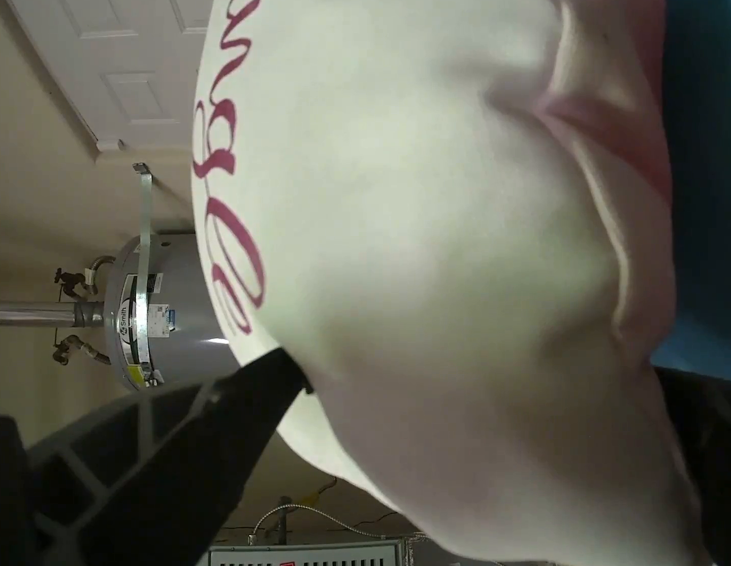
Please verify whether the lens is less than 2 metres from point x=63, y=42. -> yes
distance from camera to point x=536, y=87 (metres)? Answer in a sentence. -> The range from the camera to point x=536, y=87 is 0.077 metres.
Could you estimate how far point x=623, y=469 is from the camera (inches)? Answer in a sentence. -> The distance from the camera to point x=623, y=469 is 2.9 inches.
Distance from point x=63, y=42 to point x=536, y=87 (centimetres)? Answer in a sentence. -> The distance separating point x=536, y=87 and point x=63, y=42 is roughly 160.1 centimetres.
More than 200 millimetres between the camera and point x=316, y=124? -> no
